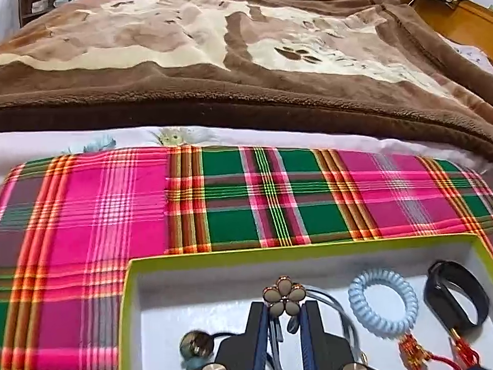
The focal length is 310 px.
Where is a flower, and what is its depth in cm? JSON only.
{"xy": [282, 299], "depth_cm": 13.1}
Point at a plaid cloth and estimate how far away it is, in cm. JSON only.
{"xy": [31, 345], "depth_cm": 14.0}
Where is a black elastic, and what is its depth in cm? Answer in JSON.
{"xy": [443, 271], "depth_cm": 22.7}
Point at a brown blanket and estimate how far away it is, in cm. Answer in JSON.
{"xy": [226, 58], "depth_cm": 59.1}
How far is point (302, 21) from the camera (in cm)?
102.3
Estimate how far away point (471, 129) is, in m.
0.495
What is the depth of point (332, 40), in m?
0.920
